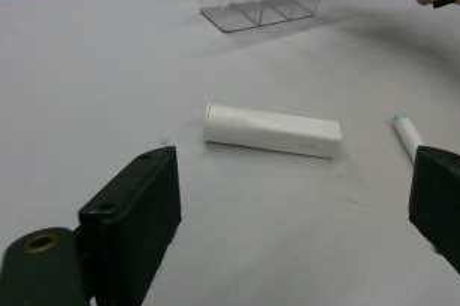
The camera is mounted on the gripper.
[request] How about the white eraser-like block at (x=260, y=130), does it exceed 40 mm across? Reply YES or NO.
[reply] NO
[request] how long is the thing, the white eraser-like block at (x=260, y=130)
[reply] The longest side of the white eraser-like block at (x=260, y=130) is approximately 85 mm.
[request] The white pen at (x=403, y=126) and the white eraser-like block at (x=260, y=130): which of them is farther from the lens?
[reply] As for the white pen at (x=403, y=126) and the white eraser-like block at (x=260, y=130), the farther away is the white pen.
